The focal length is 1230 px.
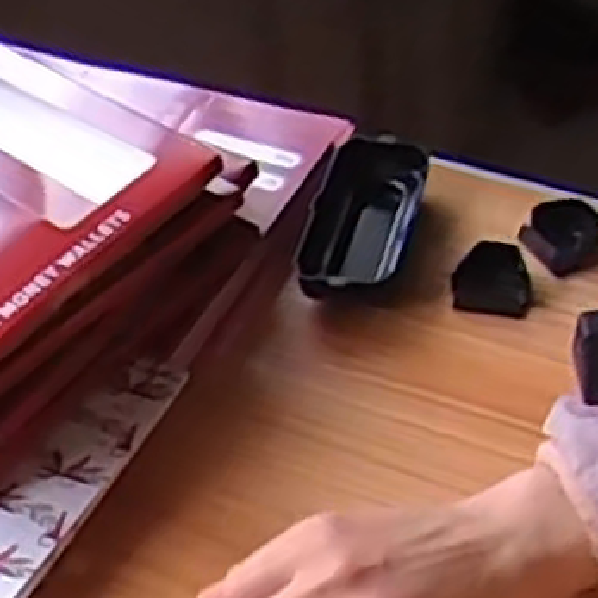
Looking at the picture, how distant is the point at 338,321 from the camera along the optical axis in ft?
2.01

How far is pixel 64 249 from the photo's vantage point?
53.5cm

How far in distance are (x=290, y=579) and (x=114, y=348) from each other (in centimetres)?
18.8

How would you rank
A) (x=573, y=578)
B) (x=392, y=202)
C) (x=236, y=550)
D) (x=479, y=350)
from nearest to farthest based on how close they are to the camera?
(x=573, y=578) < (x=236, y=550) < (x=479, y=350) < (x=392, y=202)

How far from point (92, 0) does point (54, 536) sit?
1204 millimetres

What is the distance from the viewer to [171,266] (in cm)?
59.5

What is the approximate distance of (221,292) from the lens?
608 mm

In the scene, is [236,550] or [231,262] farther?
[231,262]

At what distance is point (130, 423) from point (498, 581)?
0.20 meters

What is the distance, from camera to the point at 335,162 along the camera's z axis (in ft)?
2.18

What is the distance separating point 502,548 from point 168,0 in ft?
4.26

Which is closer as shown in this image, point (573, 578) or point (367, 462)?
point (573, 578)

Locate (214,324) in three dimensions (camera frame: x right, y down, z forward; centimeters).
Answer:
(-4.1, 1.3, 60.2)

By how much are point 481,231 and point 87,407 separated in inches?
9.04

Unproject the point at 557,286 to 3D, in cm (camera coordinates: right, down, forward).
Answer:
(13.0, -0.6, 61.6)

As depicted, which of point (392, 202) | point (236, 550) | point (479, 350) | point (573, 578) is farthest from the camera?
point (392, 202)

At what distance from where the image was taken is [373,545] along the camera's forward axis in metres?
0.44

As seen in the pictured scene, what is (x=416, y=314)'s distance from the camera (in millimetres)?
613

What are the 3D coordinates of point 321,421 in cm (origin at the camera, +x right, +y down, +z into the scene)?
(1.1, 5.8, 57.6)

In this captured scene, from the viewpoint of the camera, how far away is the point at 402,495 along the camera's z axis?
0.55 metres

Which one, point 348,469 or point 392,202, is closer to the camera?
point 348,469

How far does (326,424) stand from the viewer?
1.885 feet

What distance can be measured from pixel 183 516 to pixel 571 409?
0.596 feet
